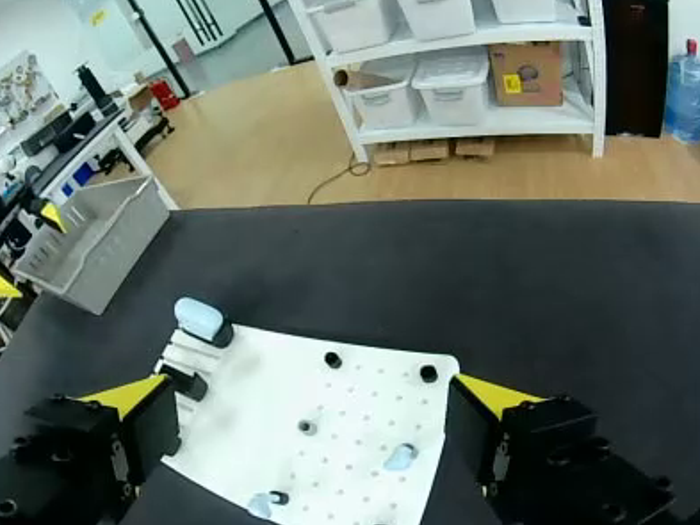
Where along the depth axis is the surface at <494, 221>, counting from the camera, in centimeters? About 35.5 centimeters
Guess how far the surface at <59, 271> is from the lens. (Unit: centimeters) About 62.7 centimeters
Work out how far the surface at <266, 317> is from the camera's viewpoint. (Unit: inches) About 14.6 inches
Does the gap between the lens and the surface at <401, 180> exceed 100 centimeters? Yep
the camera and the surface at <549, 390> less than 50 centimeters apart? Yep
